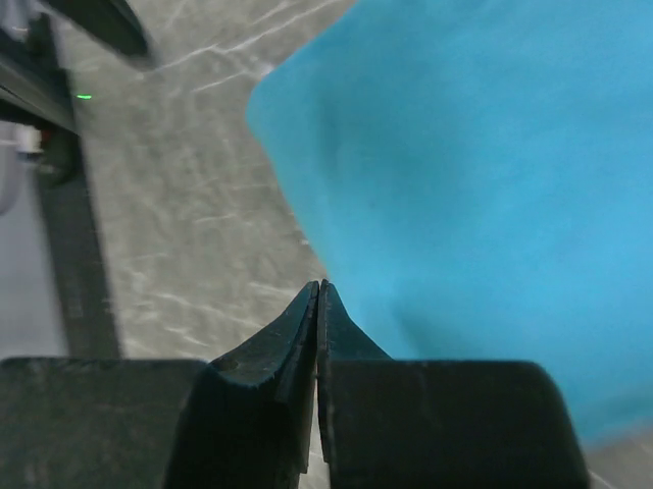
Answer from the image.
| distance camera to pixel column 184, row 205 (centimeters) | 33.1 |
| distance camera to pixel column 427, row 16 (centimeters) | 19.8 |
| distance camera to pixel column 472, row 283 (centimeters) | 19.1 |
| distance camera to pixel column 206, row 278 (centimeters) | 31.8 |
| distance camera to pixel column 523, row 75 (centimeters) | 17.6 |
